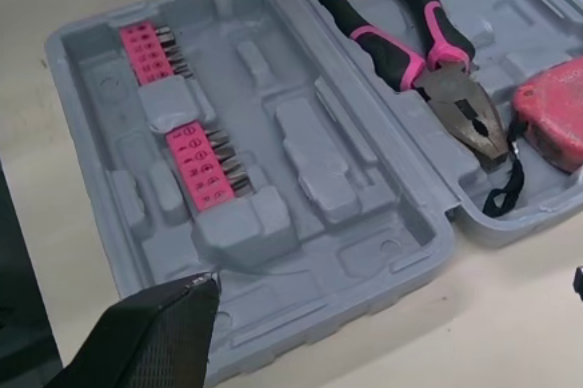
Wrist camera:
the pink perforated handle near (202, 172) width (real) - 1.6 cm
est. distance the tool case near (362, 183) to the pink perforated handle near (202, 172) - 6.6 cm
